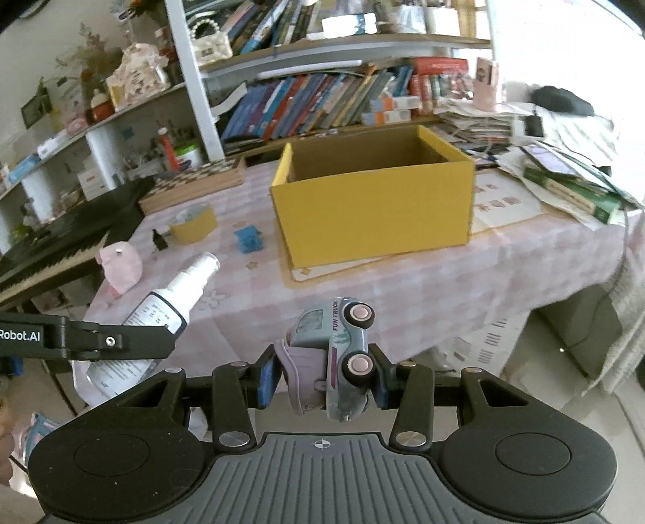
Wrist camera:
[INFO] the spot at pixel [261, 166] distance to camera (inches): 31
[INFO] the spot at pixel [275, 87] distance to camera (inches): 30
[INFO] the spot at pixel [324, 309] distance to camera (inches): 5
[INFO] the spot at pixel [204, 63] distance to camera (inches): 25
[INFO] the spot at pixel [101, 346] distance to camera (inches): 4
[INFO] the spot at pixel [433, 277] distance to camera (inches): 15
